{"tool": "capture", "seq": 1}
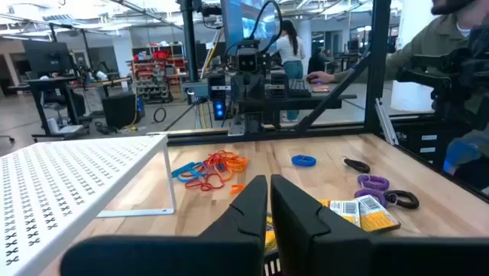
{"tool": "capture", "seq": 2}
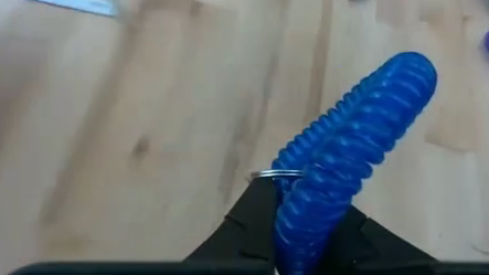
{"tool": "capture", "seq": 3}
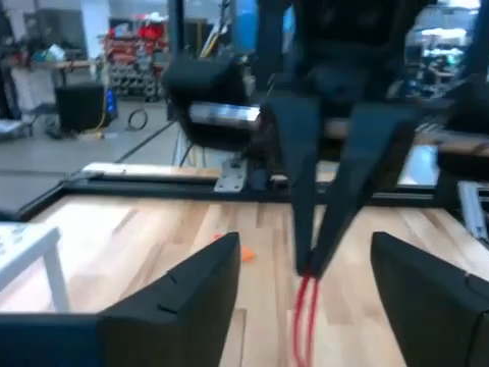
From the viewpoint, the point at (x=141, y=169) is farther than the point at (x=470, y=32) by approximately 26.4 cm.
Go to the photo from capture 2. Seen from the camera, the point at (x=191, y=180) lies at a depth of 25.5 cm.
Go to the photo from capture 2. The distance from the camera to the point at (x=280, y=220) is 7.4 cm.
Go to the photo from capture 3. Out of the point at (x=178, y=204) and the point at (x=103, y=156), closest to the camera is the point at (x=178, y=204).
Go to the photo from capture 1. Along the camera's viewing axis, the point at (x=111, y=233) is 38.5 cm out.
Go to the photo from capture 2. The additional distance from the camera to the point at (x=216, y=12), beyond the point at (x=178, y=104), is 4.2 cm.
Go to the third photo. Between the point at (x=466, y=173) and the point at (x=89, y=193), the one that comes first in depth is the point at (x=466, y=173).
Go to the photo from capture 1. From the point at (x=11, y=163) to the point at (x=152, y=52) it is 468.1 cm.
